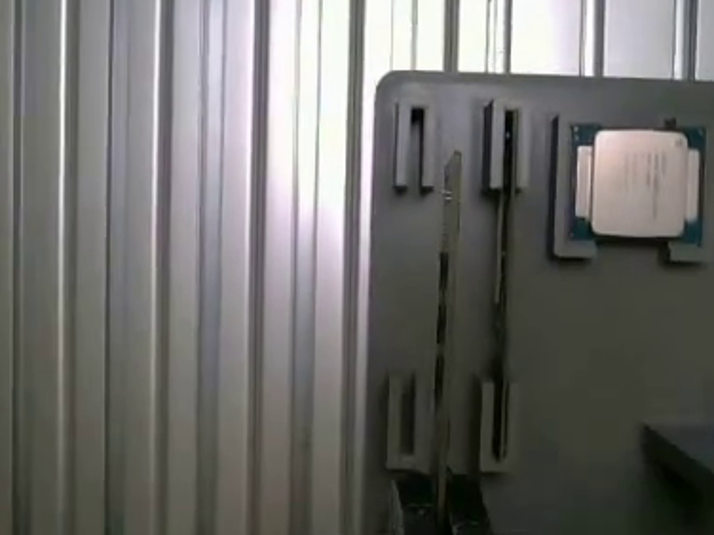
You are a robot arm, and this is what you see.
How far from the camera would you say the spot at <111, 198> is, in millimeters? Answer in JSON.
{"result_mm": 320}

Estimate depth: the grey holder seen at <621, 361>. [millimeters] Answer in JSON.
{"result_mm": 309}

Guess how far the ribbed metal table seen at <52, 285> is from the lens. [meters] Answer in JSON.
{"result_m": 0.319}

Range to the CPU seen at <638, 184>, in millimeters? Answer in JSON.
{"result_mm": 294}

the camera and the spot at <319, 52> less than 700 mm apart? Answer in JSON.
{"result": true}

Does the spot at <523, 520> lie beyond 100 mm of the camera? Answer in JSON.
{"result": true}

